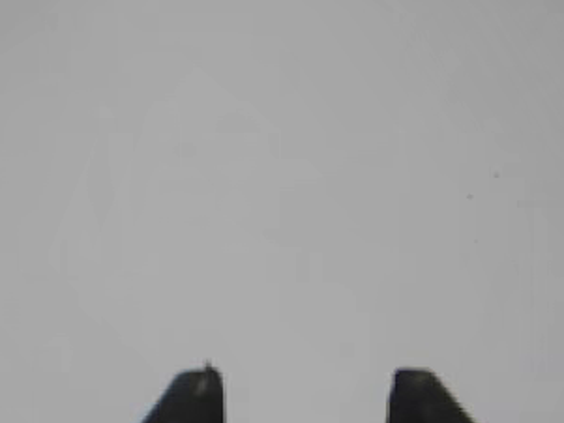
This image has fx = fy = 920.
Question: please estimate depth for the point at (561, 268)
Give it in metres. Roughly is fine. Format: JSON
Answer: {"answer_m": 0.39}

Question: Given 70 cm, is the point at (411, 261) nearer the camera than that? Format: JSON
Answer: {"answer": true}

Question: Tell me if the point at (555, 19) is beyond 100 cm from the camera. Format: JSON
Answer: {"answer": false}

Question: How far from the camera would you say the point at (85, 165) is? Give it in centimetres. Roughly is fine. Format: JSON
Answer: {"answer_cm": 45}

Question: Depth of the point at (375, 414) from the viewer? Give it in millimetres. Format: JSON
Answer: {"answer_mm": 351}

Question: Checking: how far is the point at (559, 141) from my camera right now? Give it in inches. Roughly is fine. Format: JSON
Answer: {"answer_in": 17}

